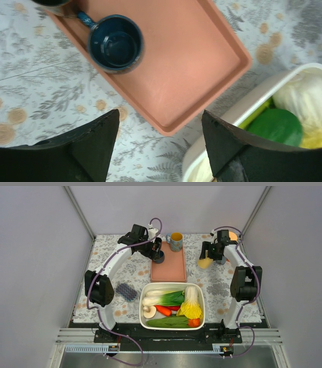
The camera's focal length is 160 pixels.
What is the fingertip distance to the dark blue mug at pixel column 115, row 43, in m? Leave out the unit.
0.188
